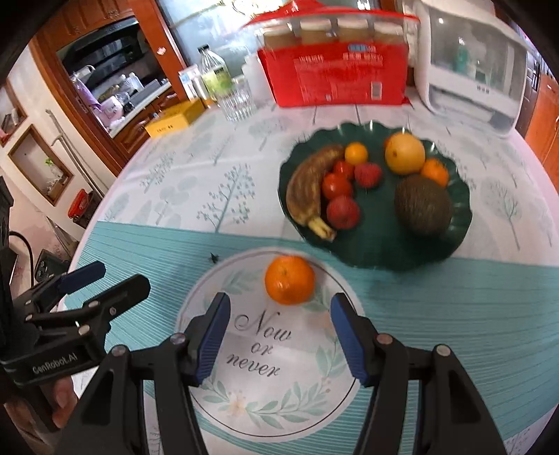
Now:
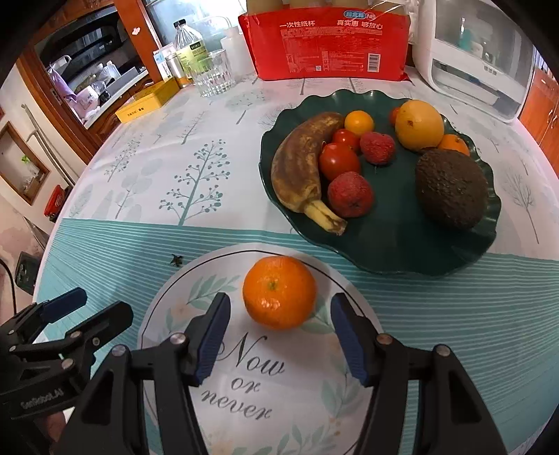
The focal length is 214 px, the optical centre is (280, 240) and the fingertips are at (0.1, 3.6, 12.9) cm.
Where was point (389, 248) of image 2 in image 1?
[370, 250]
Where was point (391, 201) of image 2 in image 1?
[376, 216]
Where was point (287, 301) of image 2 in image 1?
[294, 288]
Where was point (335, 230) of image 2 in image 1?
[328, 238]
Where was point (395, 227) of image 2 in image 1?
[377, 235]
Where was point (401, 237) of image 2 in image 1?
[381, 244]
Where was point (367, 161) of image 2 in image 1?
[359, 186]
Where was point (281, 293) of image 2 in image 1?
[290, 282]
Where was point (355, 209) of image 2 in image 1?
[345, 224]
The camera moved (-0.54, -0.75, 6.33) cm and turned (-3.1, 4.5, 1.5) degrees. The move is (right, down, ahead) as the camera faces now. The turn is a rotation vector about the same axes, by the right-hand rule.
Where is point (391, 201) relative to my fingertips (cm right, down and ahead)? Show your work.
Match in image 1: (376, 216)
Lens distortion: too large to triangulate
Estimated depth ≈ 15.7 cm
Right of the camera ≈ 9.2 cm
Down from the camera ≈ -3.2 cm
Offset = (right, down, depth) - fingertips = (9.2, -3.2, 15.7) - (0.1, 3.6, 12.9) = (9.1, -6.8, 2.8) cm
Between the fingers? no
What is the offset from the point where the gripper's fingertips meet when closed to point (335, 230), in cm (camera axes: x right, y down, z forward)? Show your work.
Match in image 1: (328, 238)
Lens distortion: small
Without the rotation = (328, 238) rotated by (3.1, -4.5, -1.5) degrees = (310, 225)
Shift in x = 310 - 335 = -25 px
Pixels from centre = 310 - 280 = 30 px
Depth = (focal length * move right - pixels from centre * move ahead) / shift = (214 * (-0.54) - 30 * 6.33) / (-25) = (-115.56 - 189.9) / (-25) = -305.46 / (-25) = 12.2 cm
Right of the camera = (x - centre x) * depth / focal length = (335 - 280) * 12.2 / 214 = 3.1 cm
Down from the camera = (y - centre y) * depth / focal length = (230 - 240) * 12.2 / 214 = -0.6 cm
Offset = (right, down, depth) - fingertips = (3.1, -0.6, 12.2) - (0.1, 3.6, 12.9) = (3.0, -4.2, -0.7) cm
Between the fingers? no
